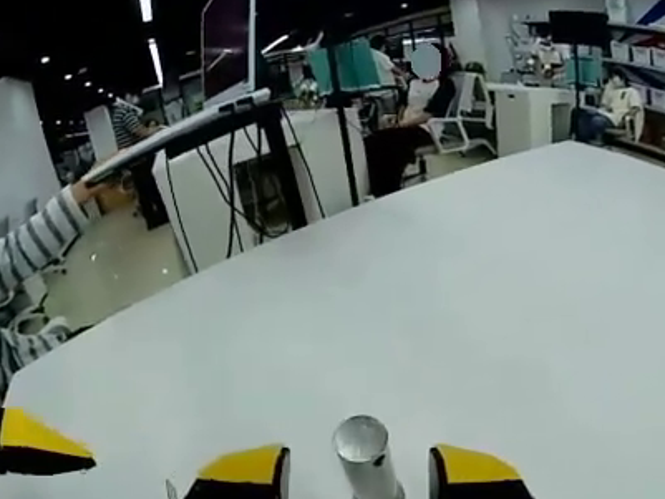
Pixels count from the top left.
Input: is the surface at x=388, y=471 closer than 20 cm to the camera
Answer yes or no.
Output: yes
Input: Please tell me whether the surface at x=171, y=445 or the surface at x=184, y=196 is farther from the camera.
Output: the surface at x=184, y=196
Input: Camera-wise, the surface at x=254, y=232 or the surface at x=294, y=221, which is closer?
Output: the surface at x=294, y=221
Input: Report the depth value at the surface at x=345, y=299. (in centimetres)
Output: about 29.6 cm
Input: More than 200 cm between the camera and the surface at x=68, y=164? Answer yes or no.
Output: yes
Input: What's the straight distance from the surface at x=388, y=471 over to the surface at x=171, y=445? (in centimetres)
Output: about 15.3 cm
